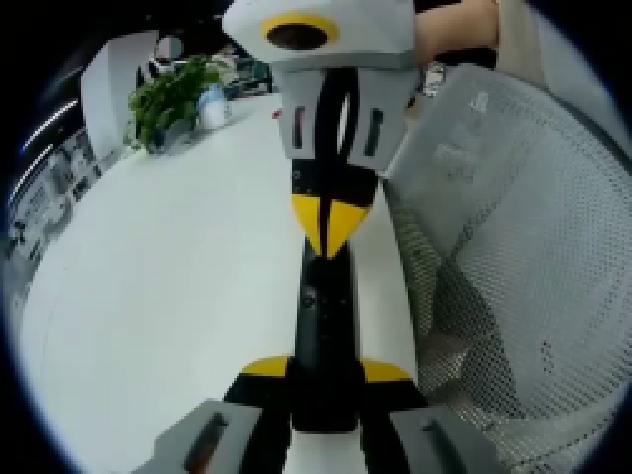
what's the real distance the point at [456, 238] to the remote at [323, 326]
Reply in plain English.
Estimated: 134mm.

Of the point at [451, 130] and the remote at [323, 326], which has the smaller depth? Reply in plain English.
The remote at [323, 326], it seems.

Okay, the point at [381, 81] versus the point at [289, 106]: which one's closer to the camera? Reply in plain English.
Looks like the point at [381, 81].

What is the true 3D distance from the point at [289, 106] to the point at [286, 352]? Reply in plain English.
Approximately 153mm.

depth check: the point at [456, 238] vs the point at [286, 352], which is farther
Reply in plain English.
The point at [456, 238] is the more distant one.

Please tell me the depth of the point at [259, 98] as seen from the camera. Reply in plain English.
Maybe 968mm.

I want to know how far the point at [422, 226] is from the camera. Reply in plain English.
Its depth is about 192mm.

